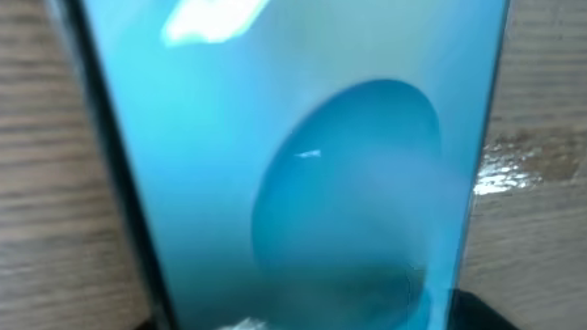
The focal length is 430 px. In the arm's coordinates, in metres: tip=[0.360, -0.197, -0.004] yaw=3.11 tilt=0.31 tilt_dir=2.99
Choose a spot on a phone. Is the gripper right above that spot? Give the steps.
Phone: at (283, 46)
Spot straight below the gripper: (330, 311)
Error right in the image ≈ -0.009 m
Error up in the image ≈ 0.061 m
Image right, in the arm's axes = (cos(yaw), sin(yaw)) = (cos(3.11), sin(3.11)) = (-1.000, 0.032)
Image up, in the arm's axes = (-sin(yaw), cos(yaw)) = (-0.032, -1.000)
Move = error right * image right + error up * image up = -0.009 * (-1.000, 0.032) + 0.061 * (-0.032, -1.000) = (0.007, -0.061) m
Goal = tip + move = (0.360, -0.197) + (0.007, -0.061) = (0.367, -0.258) m
Length of the move = sqrt(0.007^2 + (-0.061)^2) = 0.061 m
Lined up (within 0.02 m)? 0.061 >= 0.02, so no
